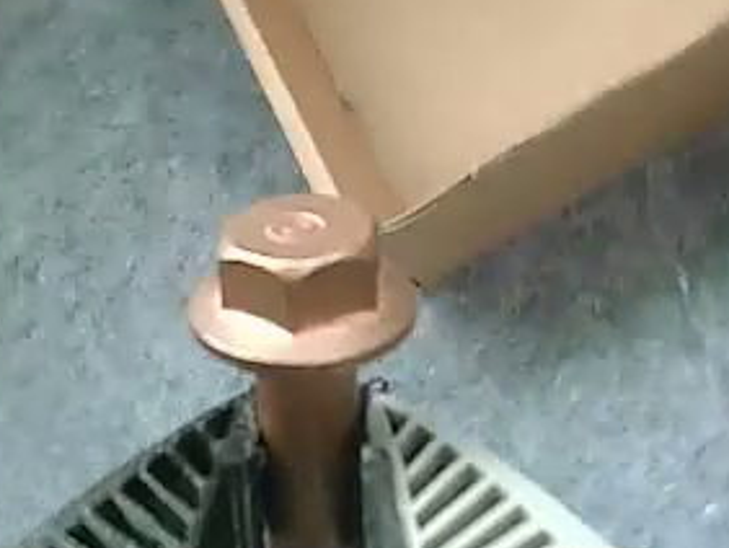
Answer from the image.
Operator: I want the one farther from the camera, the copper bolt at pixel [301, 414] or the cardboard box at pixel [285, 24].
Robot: The cardboard box
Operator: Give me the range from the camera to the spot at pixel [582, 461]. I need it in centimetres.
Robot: 25.7 centimeters
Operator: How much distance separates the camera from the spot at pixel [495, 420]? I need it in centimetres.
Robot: 26.6 centimeters
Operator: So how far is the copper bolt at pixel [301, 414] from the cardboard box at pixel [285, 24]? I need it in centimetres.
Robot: 18.1 centimeters
